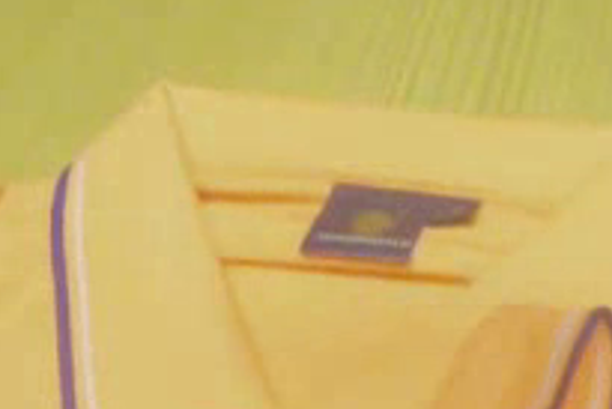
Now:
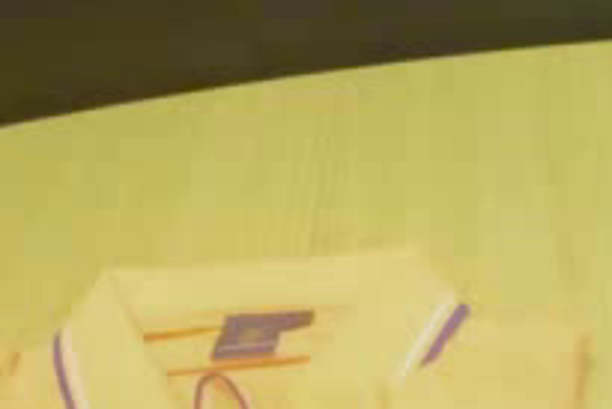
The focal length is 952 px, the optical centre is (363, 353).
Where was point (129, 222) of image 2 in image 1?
[213, 28]
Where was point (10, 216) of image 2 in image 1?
[52, 3]
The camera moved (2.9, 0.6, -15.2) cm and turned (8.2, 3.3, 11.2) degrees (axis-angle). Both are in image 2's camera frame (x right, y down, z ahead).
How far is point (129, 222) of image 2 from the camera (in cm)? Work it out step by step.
Match in image 1: (213, 28)
Lens distortion: too large to triangulate
Depth by eye ≈ 48.1 cm
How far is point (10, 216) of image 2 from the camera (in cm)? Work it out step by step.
Match in image 1: (52, 3)
Lens distortion: too large to triangulate
Depth by eye ≈ 51.0 cm
